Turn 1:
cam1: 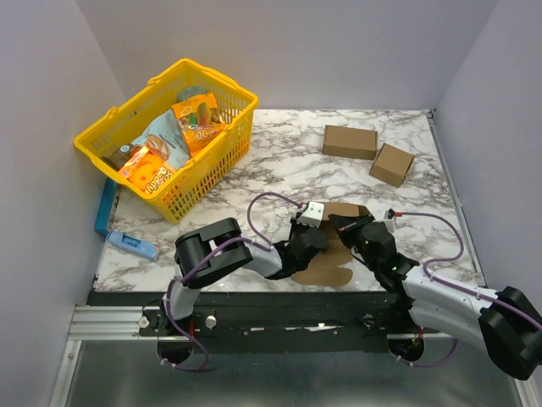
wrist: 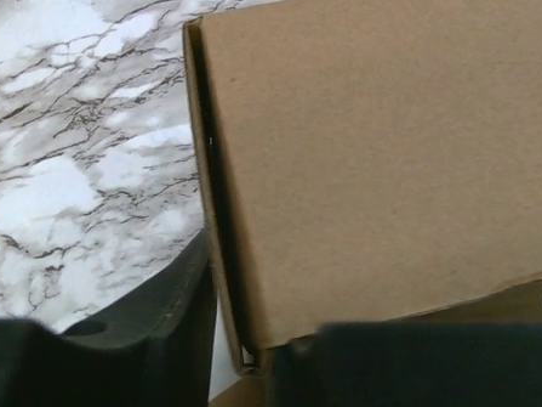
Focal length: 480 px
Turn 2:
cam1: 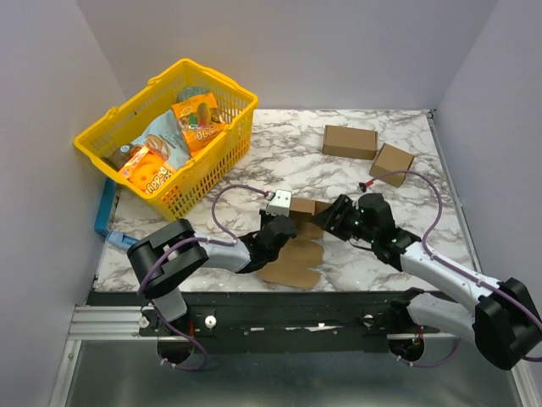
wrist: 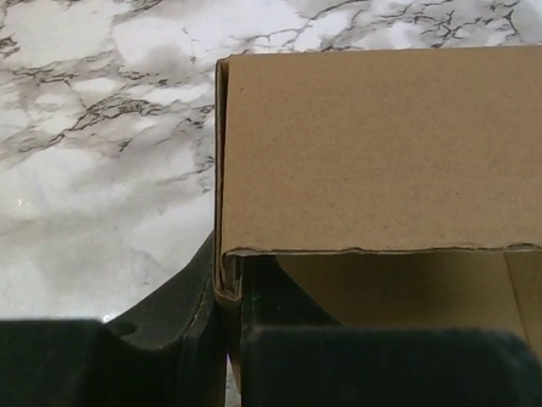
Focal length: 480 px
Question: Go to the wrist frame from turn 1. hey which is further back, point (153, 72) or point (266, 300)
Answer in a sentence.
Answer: Point (153, 72) is farther.

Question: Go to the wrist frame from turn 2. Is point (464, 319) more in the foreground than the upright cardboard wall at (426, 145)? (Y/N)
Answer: N.

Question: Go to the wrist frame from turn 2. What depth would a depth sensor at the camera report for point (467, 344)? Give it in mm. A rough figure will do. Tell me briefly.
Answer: 34 mm.

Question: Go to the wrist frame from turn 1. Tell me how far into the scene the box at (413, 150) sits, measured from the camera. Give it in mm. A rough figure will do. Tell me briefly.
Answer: Around 75 mm.

